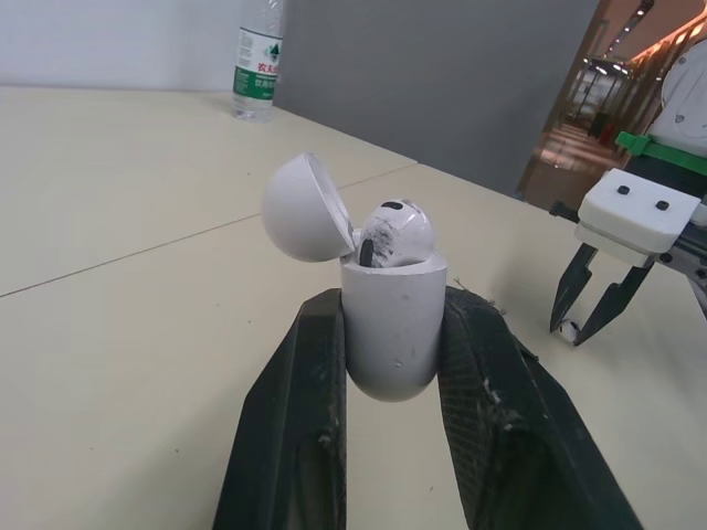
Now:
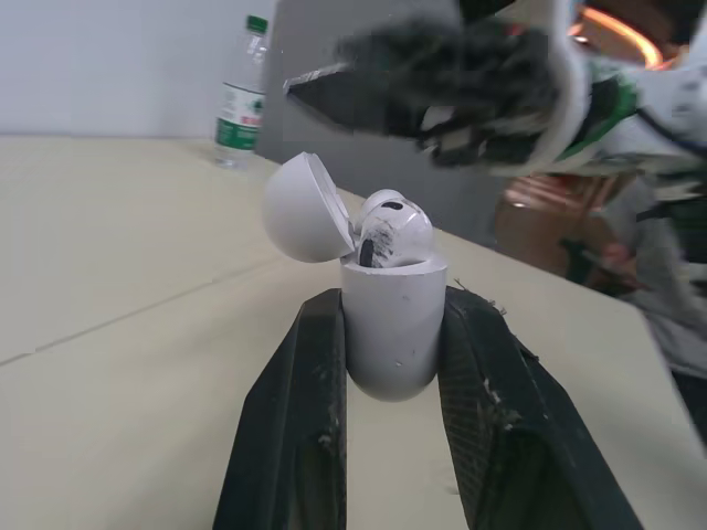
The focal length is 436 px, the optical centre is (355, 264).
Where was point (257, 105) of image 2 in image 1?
[275, 51]
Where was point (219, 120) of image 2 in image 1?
[236, 69]
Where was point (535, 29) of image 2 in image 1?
out of view
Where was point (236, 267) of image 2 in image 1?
[254, 220]
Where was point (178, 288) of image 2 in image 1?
[194, 241]
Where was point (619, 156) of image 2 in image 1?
moved
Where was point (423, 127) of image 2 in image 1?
moved
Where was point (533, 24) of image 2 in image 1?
out of view
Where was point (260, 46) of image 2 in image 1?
out of view
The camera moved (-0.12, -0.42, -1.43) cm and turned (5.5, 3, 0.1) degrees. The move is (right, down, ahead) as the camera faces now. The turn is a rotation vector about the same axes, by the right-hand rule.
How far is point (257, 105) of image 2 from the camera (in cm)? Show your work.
Match in image 1: (275, 51)
Lens distortion: small
With the camera's turn undone = (275, 51) rotated by (-5.5, -3, -0.1) degrees = (255, 99)
Parallax in y = 99 - 105 = -6 px, too small to triangulate
Depth: about 65.9 cm
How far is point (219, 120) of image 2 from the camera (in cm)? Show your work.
Match in image 1: (236, 69)
Lens distortion: small
With the camera's turn undone = (236, 69) rotated by (-5.5, -3, -0.1) degrees = (216, 115)
Parallax in y = 115 - 120 = -5 px, too small to triangulate
Depth: about 66.2 cm
